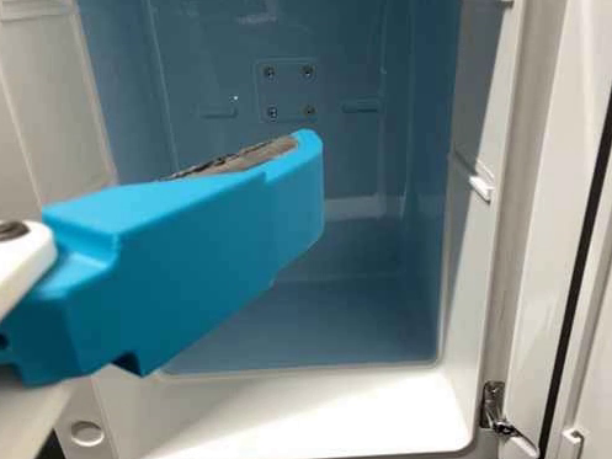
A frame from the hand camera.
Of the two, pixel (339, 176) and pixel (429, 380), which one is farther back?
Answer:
Pixel (339, 176)
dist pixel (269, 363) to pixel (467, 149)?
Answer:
21.1 centimeters
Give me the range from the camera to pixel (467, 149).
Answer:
29.0 centimeters
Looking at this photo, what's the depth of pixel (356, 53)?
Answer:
42.1 centimeters
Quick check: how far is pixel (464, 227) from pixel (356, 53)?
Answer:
18.5 centimeters
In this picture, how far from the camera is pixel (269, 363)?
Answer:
39.4 centimeters
